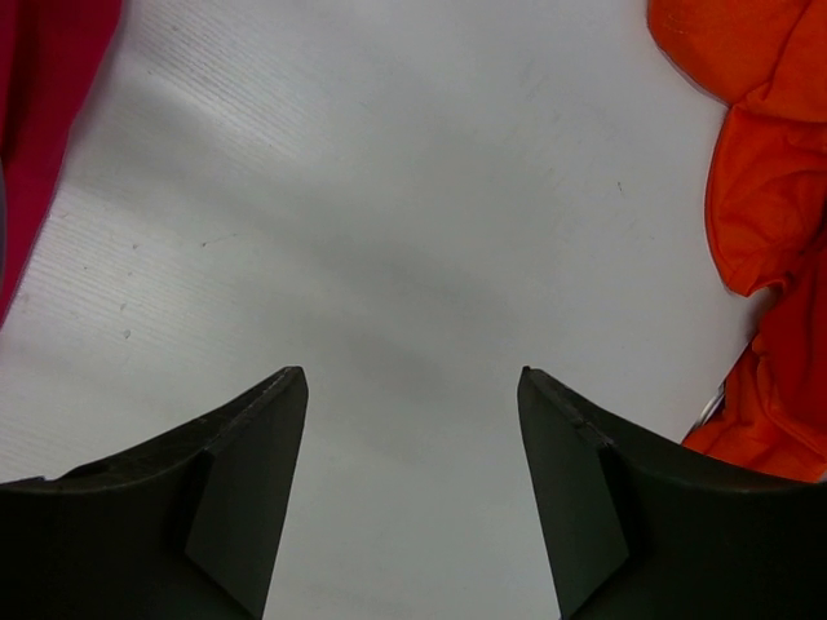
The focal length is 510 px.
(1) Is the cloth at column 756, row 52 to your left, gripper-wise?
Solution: no
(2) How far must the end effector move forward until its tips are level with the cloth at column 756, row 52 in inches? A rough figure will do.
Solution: Close to 10 inches.
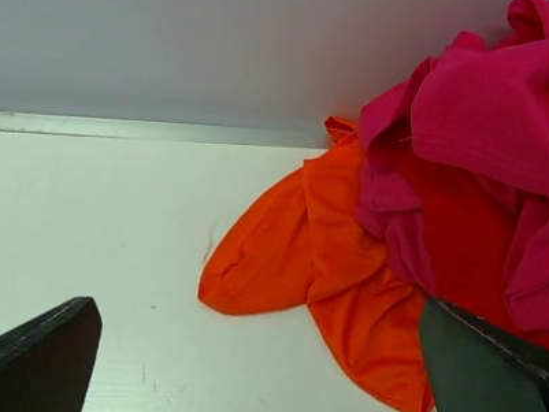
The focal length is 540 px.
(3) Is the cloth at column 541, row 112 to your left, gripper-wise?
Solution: no
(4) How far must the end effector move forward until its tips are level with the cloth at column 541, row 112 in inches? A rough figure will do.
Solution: Close to 6 inches.
